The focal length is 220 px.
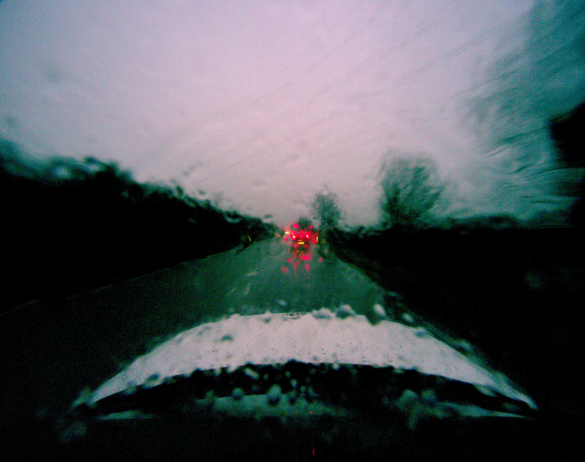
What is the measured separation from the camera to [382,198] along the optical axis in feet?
54.5

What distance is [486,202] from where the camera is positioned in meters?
9.17

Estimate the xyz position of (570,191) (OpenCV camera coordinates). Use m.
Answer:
(7.34, -1.00, 5.86)

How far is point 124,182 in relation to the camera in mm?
14165

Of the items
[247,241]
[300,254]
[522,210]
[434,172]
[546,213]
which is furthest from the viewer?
[247,241]

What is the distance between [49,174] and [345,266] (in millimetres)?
17519

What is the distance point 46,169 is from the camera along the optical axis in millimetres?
11895

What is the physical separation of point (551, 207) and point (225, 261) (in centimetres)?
1213

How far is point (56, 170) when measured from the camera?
13.3 meters

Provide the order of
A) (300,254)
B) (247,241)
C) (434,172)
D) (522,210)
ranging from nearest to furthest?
(522,210)
(434,172)
(300,254)
(247,241)

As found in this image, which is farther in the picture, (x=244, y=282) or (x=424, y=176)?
(x=424, y=176)

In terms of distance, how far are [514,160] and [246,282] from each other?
9674 millimetres

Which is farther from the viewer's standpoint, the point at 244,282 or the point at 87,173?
the point at 87,173

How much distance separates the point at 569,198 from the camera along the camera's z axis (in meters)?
5.74

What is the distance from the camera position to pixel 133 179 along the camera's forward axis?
561 inches

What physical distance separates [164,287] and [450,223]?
39.0ft

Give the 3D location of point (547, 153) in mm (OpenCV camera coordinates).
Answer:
(6550, -1962, 5712)

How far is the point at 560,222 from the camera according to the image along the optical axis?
17.4ft

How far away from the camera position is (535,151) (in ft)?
24.2

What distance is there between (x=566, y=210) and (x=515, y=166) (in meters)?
2.60

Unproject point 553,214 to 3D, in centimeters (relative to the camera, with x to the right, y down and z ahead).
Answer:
(686, -39, 585)

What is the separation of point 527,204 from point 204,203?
26.3 m

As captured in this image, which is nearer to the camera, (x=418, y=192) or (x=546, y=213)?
(x=546, y=213)
